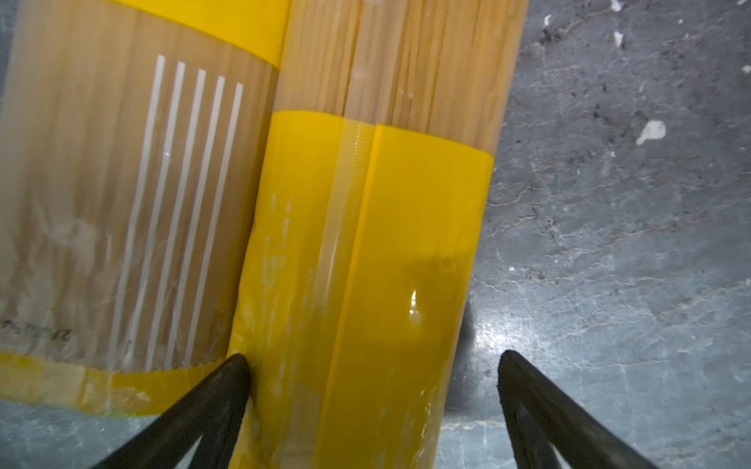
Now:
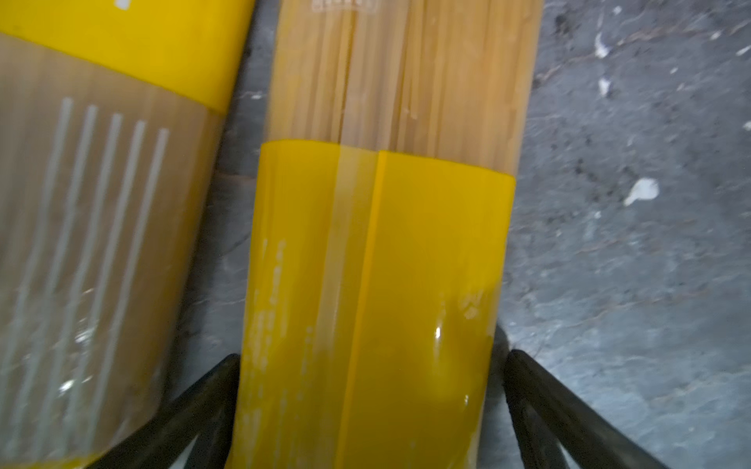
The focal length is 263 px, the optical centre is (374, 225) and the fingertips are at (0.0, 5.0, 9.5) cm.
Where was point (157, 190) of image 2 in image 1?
[235, 139]
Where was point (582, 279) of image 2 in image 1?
[599, 212]
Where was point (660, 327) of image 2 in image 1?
[667, 250]
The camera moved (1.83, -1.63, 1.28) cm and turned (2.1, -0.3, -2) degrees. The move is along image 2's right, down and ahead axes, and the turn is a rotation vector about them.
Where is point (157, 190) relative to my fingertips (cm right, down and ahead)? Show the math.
In image 1: (235, 139)
Lens distortion: small
With the camera's turn undone = (235, 139) rotated by (-2.1, 0.3, 2) degrees = (241, 145)
Shift in x = 241 − 157 = 84 px
Pixels from centre = 241 − 374 = -133 px
Depth = (focal length × move right − pixels from centre × move ahead) ÷ shift = (263 × 1.83 − (-133) × 1.28) ÷ 84 = (481.29 − (-170.24)) ÷ 84 = 651.53 ÷ 84 = 7.8 cm
Right of the camera = (x − centre x) × depth ÷ focal length = (157 − 374) × 7.8 ÷ 263 = -6.4 cm
Down from the camera = (y − centre y) × depth ÷ focal length = (190 − 225) × 7.8 ÷ 263 = -1.0 cm
Offset = (right, down, depth) − fingertips = (-6.4, -1.0, 7.8) − (0.0, 5.0, 9.5) = (-6.4, -6.0, -1.7) cm
If I closed now, would that point be between the fingertips? no
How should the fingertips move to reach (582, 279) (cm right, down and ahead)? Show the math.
In image 1: (599, 212)
Lens distortion: small, but non-square pixels can throw off triangulation
Depth ≈ 9.5 cm
Right of the camera = (x − centre x) × depth ÷ focal length = (582 − 374) × 9.5 ÷ 263 = 7.5 cm
Down from the camera = (y − centre y) × depth ÷ focal length = (279 − 225) × 9.5 ÷ 263 = 2.0 cm
Offset = (right, down, depth) − fingertips = (7.5, 2.0, 9.5) − (0.0, 5.0, 9.5) = (7.5, -3.0, 0.0) cm
If I closed now, would that point be between the fingertips? no
